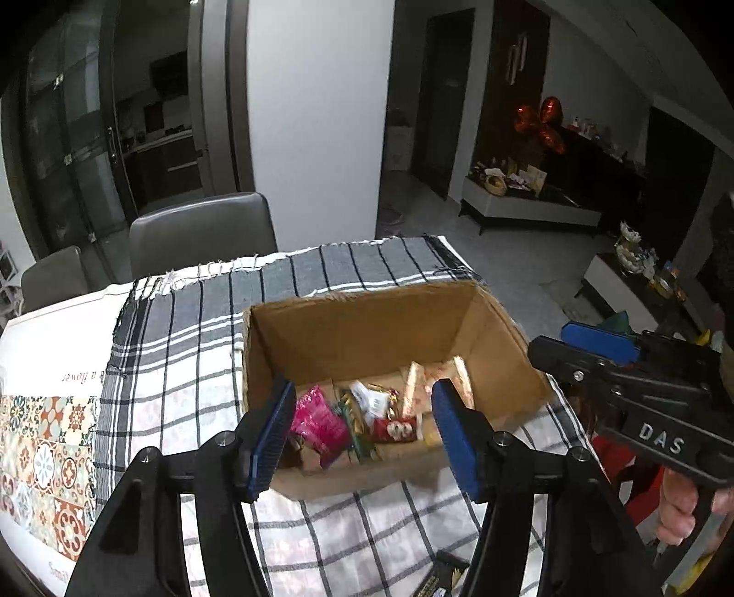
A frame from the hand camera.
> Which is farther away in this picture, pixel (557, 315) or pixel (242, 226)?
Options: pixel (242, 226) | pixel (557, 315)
pixel (557, 315)
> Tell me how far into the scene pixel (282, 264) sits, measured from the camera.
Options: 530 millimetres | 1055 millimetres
530 millimetres
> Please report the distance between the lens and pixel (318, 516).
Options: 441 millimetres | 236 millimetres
236 millimetres
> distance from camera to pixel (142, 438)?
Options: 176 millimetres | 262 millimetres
262 millimetres
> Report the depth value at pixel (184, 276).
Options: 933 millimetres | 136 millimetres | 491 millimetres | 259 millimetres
491 millimetres
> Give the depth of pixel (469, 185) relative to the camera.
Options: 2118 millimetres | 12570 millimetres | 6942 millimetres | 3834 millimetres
2118 millimetres
